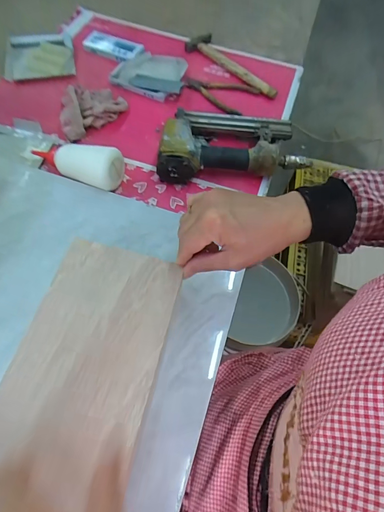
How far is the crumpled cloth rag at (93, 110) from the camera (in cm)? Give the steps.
Endpoints: (61, 109), (127, 109)
Physical size ≈ 12.3 cm
Size in pixels = 127 - 61 = 66 px
Focal length ≈ 310 px
Distance = focal length · physical size / size in pixels = 310 · 12.3 / 66 = 57.8 cm
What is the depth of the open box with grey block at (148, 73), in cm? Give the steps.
Endpoints: (114, 68), (183, 86)
Physical size ≈ 14.8 cm
Size in pixels = √((183 - 114)² + (86 - 68)²) = 71 px
Distance = focal length · physical size / size in pixels = 310 · 14.8 / 71 = 64.6 cm
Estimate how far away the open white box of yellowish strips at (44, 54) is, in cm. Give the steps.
Endpoints: (4, 60), (74, 56)
Physical size ≈ 14.8 cm
Size in pixels = √((74 - 4)² + (60 - 56)²) = 70 px
Distance = focal length · physical size / size in pixels = 310 · 14.8 / 70 = 65.5 cm
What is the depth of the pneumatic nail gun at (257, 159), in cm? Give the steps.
Endpoints: (158, 147), (311, 163)
Physical size ≈ 26.3 cm
Size in pixels = √((311 - 158)² + (163 - 147)²) = 154 px
Distance = focal length · physical size / size in pixels = 310 · 26.3 / 154 = 52.9 cm
